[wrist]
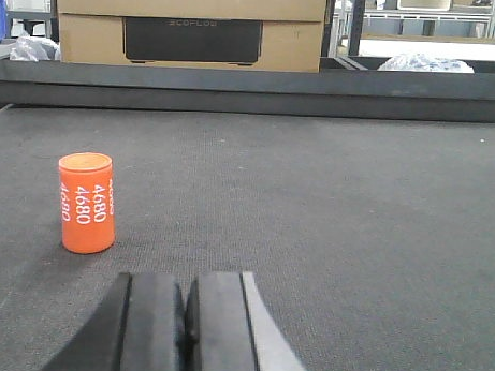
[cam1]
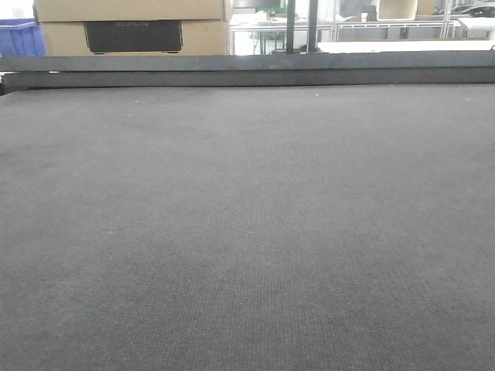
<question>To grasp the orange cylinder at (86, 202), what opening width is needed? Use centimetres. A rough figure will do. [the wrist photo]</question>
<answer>4 centimetres</answer>
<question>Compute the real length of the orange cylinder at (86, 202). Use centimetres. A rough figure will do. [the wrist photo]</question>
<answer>9 centimetres</answer>
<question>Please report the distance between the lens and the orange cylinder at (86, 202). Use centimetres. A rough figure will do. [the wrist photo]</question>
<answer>44 centimetres</answer>
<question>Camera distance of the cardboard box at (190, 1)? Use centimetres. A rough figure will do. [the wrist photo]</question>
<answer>90 centimetres</answer>
